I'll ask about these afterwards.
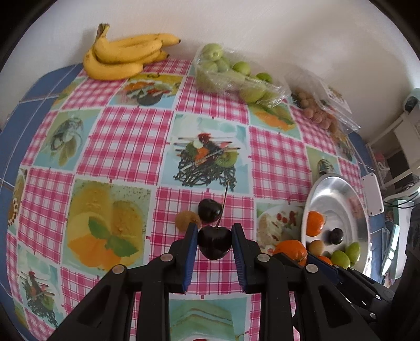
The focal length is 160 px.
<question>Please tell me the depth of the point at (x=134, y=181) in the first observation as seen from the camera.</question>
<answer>18.1 centimetres.</answer>
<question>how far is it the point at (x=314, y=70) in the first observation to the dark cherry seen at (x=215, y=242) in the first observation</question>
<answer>47.8 centimetres.</answer>
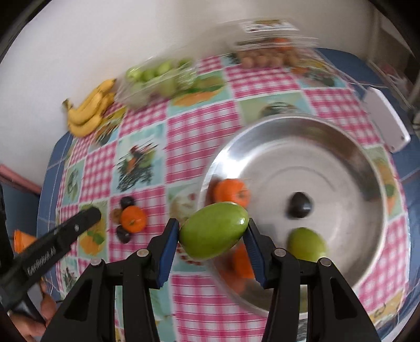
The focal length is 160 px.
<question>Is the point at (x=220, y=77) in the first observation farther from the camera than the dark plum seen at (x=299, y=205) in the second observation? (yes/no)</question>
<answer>Yes.</answer>
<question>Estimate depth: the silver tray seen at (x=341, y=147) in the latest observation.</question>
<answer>15.4 centimetres.</answer>
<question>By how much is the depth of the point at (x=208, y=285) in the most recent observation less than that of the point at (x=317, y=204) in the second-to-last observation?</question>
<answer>6.8 centimetres.</answer>
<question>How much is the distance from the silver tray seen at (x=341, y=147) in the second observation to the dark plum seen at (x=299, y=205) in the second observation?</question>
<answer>10.4 centimetres.</answer>
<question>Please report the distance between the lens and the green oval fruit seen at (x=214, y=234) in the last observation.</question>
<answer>10.0 centimetres.</answer>
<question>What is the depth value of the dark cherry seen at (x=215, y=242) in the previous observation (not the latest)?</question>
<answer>11.5 centimetres.</answer>
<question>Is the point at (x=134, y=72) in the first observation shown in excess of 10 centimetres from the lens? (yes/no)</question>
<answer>Yes.</answer>
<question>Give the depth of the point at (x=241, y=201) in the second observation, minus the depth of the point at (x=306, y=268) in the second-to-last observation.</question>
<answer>9.9 centimetres.</answer>
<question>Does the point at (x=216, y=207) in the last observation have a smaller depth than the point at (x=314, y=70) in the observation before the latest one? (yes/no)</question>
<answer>Yes.</answer>
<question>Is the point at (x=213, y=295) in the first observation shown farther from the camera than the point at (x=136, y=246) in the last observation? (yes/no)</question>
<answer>No.</answer>
